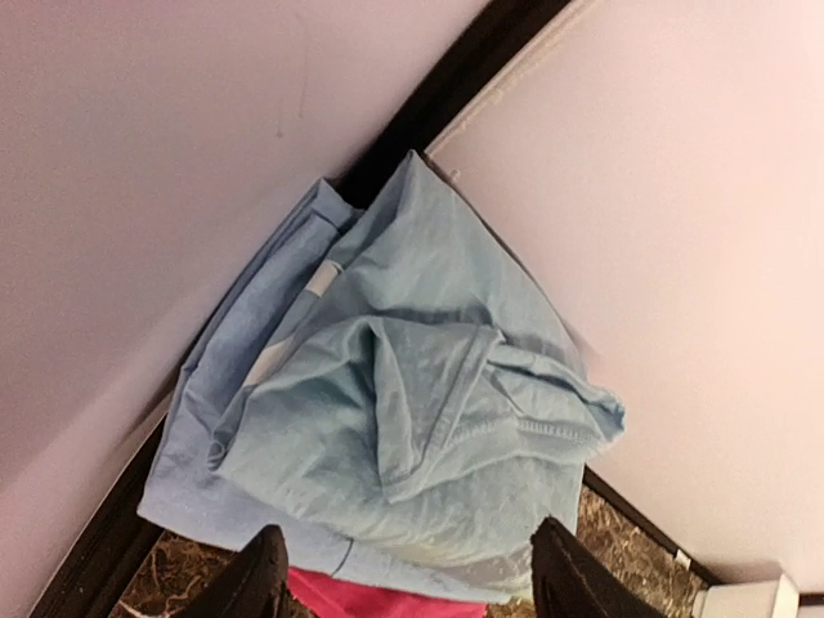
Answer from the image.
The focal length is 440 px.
Do the jaws appear to the left of the cloth at pixel (330, 598)? Answer yes or no.
no
Does a forward move of 11 inches leave the gripper's fingertips short of the pale blue garment at pixel (425, 419)? Answer yes or no.
no
Which way in the image, up or down, should the robot move the pale blue garment at pixel (425, 419) to put it at the cloth at pixel (330, 598)?
down
